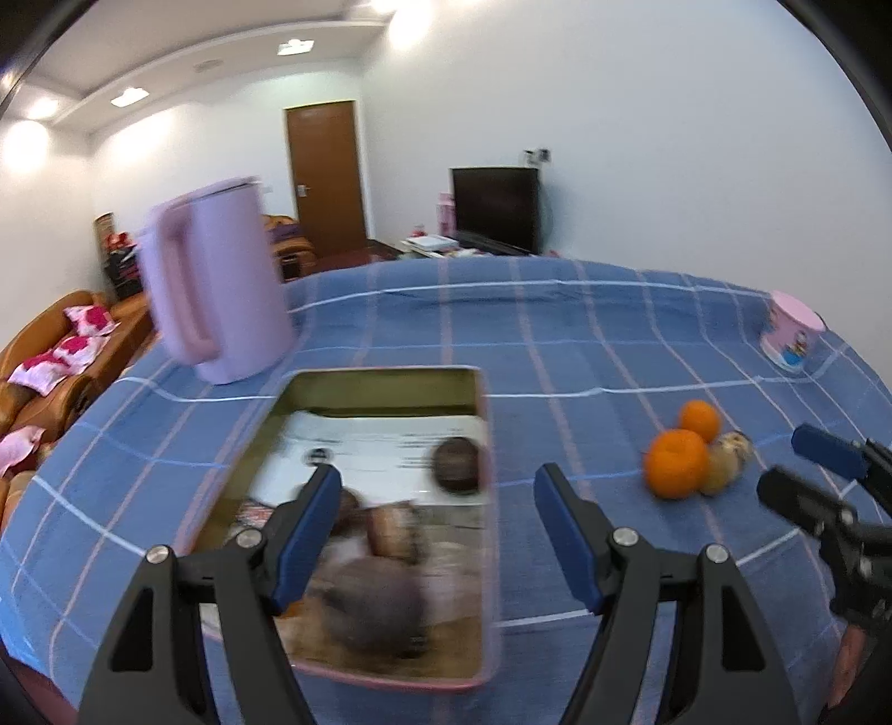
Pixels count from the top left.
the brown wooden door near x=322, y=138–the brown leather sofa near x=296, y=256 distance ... 1800 mm
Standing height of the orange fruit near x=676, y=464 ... 38 mm
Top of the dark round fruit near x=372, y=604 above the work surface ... 45 mm
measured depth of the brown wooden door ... 3173 mm
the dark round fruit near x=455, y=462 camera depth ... 195 mm
